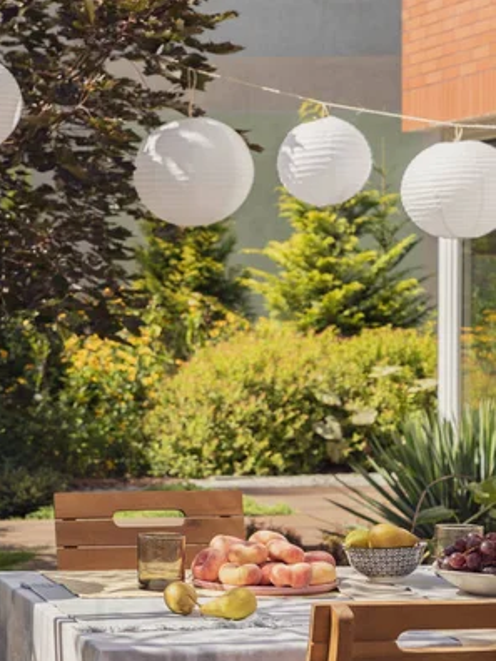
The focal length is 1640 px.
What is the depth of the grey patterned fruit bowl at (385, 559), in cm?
409.0
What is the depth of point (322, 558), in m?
4.078
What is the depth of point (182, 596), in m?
3.594
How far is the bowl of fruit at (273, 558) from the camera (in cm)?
394.7
